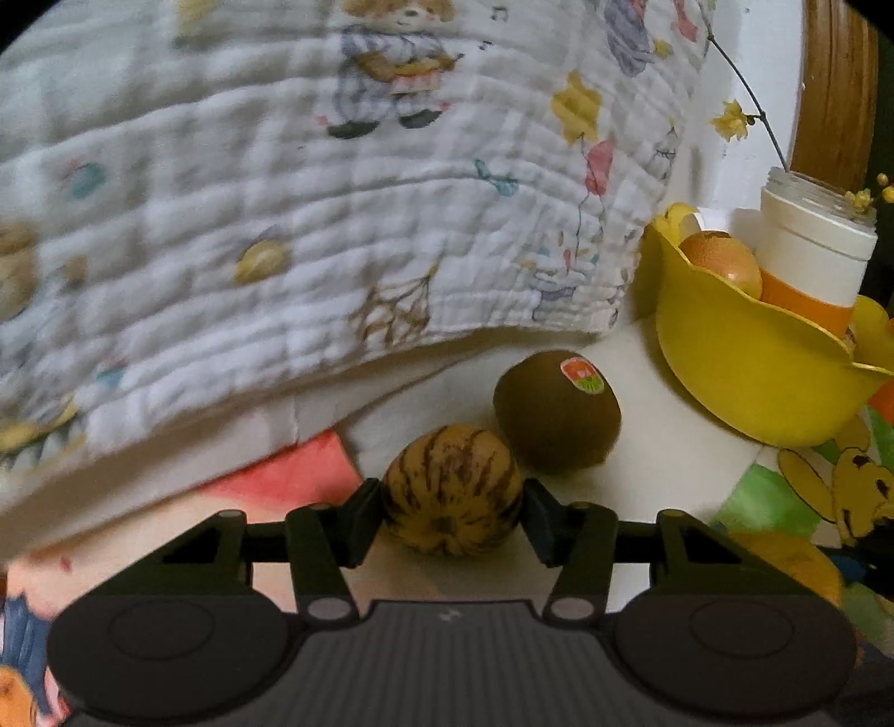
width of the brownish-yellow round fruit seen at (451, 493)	4.7 cm
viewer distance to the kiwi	17.5 cm
